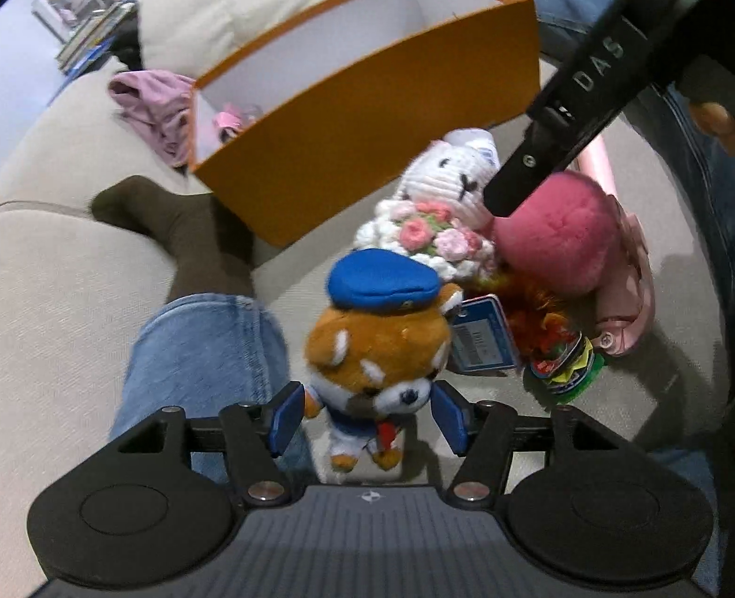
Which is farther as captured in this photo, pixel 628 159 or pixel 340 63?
pixel 340 63

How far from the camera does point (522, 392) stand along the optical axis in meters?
0.19

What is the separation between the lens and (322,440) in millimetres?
218

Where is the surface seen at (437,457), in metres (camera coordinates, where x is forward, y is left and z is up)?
(0.192, -0.041, -0.094)

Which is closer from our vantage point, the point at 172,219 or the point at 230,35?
the point at 172,219

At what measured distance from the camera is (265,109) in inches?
14.58

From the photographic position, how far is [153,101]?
39.3 cm

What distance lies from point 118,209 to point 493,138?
0.38 m

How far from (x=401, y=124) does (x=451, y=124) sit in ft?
0.15

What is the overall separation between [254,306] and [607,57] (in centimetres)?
23.4

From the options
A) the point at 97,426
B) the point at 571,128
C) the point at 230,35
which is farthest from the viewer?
the point at 230,35

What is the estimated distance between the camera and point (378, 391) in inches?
5.52

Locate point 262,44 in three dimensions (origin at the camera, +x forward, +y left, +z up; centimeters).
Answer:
(30.1, 11.7, 28.2)

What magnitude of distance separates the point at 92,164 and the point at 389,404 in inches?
18.56

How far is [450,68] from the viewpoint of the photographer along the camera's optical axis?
0.669ft

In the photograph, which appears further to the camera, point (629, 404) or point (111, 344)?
point (111, 344)

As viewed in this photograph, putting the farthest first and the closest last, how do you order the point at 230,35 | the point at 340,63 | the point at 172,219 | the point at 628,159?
the point at 230,35, the point at 340,63, the point at 172,219, the point at 628,159

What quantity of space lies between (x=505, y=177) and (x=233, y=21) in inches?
22.13

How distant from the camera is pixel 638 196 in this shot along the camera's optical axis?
196 mm

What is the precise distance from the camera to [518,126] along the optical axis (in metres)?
0.26

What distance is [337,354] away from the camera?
0.14 metres

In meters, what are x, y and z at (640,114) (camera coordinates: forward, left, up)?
(0.216, -0.252, 0.173)

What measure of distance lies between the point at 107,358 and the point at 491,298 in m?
0.28
